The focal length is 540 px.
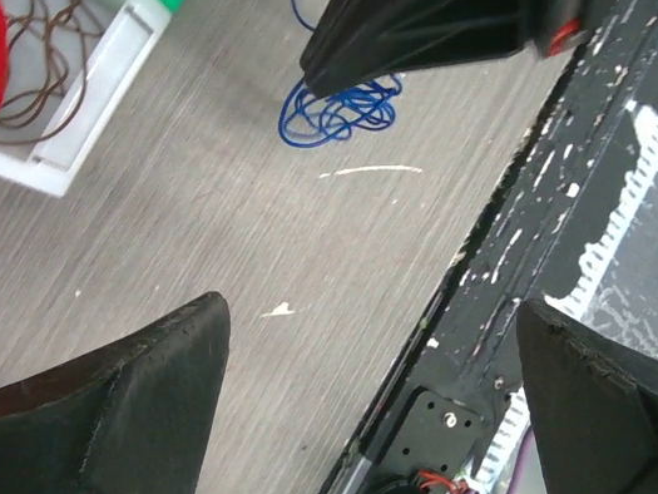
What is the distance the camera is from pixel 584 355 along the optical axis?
0.315 ft

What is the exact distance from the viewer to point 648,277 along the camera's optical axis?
18.89 inches

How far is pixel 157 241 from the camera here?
1.169ft

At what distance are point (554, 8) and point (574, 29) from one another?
1.7 centimetres

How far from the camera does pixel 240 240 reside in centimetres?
37.2

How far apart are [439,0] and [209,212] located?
0.755 feet

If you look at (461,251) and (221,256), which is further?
(461,251)

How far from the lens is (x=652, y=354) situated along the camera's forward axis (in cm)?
49.3

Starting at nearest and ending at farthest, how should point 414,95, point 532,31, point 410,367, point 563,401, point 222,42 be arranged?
point 563,401 < point 532,31 < point 222,42 < point 414,95 < point 410,367

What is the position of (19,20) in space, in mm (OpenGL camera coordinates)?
(-171, 126, -314)

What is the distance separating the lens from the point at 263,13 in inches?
14.05

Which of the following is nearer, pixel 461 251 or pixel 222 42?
pixel 222 42

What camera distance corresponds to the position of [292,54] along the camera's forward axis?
365mm

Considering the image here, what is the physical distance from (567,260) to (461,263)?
3.94 inches

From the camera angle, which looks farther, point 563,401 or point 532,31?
point 532,31

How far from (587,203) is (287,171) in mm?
263

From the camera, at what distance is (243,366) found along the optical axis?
1.259 feet

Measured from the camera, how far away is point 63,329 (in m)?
0.35

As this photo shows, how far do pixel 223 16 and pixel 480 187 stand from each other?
0.22 m

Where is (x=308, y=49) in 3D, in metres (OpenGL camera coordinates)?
(-0.007, 0.073, -0.200)

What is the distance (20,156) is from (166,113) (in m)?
0.09

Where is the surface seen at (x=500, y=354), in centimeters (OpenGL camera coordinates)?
(14.4, -9.0, -44.3)

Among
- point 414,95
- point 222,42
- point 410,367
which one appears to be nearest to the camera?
point 222,42
